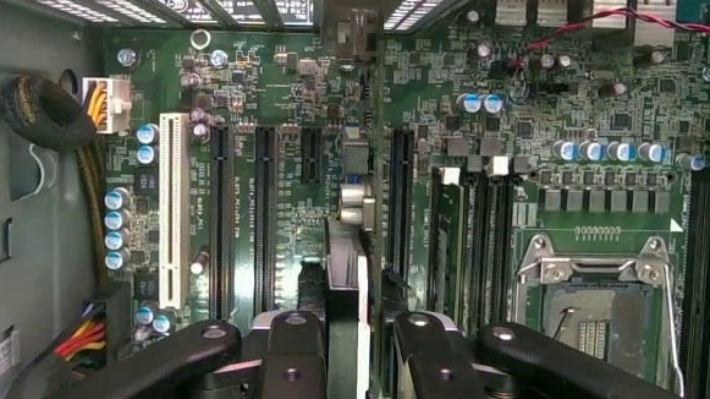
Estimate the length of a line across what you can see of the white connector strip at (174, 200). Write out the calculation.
True size ≈ 8.5 cm
Edge pixels: (174, 113), (174, 307)
Size in the image = 307 - 113 = 194 px
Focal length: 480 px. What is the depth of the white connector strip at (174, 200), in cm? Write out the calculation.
Distance = focal length · true size / size in the image = 480 · 8.5 / 194 = 21.0 cm
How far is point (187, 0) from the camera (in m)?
0.164
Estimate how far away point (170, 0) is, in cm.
16.4
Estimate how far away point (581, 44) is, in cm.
21.9
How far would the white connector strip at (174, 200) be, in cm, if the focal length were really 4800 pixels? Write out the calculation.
Distance = focal length · true size / size in the image = 4800 · 8.5 / 194 = 210.3 cm
